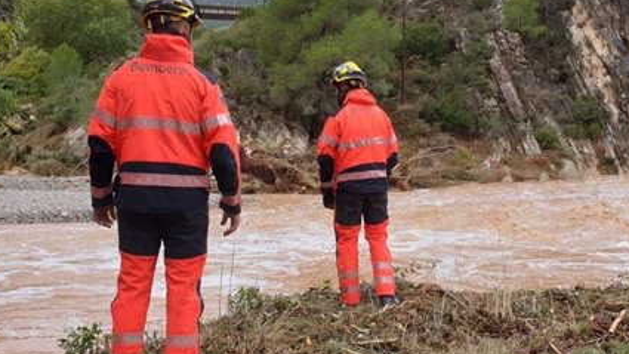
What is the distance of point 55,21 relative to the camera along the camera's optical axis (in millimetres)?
32350

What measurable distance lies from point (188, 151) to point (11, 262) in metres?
7.57

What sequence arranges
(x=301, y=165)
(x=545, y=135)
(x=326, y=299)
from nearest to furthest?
1. (x=326, y=299)
2. (x=301, y=165)
3. (x=545, y=135)

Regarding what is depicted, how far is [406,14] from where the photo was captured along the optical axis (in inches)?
1281

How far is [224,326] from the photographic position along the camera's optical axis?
4.90 meters

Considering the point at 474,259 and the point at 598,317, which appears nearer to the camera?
the point at 598,317

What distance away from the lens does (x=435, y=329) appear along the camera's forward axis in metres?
4.73

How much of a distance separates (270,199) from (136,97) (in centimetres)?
1432

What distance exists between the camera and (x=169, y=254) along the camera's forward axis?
11.8ft

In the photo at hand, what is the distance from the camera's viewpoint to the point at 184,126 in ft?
11.8

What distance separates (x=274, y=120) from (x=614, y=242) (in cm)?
1456

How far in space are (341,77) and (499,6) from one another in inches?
1126

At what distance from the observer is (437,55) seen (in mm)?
29441

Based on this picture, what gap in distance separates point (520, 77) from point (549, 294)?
24.2 metres

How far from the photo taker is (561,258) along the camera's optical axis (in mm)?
10986

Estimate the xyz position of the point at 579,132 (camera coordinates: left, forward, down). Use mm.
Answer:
(-10133, 25973, -1697)

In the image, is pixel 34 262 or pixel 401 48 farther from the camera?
pixel 401 48

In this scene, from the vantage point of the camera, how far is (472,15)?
31401 millimetres

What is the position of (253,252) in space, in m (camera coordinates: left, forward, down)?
(0.97, 11.22, 1.21)

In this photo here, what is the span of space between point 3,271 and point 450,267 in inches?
244

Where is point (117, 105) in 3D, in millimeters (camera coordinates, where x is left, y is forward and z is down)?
(1014, 3627, -368)

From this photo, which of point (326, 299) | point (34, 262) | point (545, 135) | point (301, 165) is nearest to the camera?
point (326, 299)

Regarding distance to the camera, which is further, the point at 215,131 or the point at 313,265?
the point at 313,265
